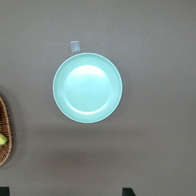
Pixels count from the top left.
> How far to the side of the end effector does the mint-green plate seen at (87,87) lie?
Right: 1.4 inches
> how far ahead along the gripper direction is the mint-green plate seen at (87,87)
15.9 inches
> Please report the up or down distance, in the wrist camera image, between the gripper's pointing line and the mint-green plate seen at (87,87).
Up: 4.8 inches
